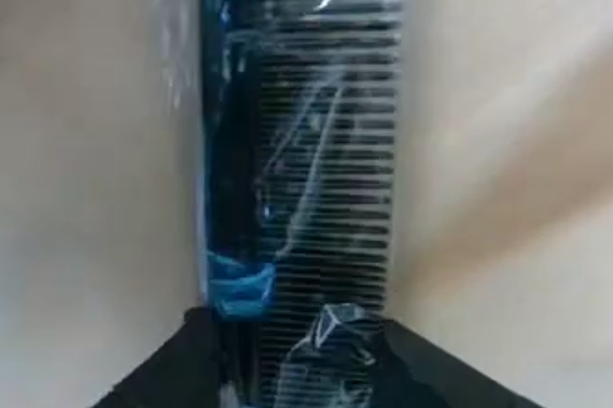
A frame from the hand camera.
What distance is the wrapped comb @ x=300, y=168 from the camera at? 3.8 inches
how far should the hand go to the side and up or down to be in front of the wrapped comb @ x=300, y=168 right by 0.0 inches, then up by 1.3 inches
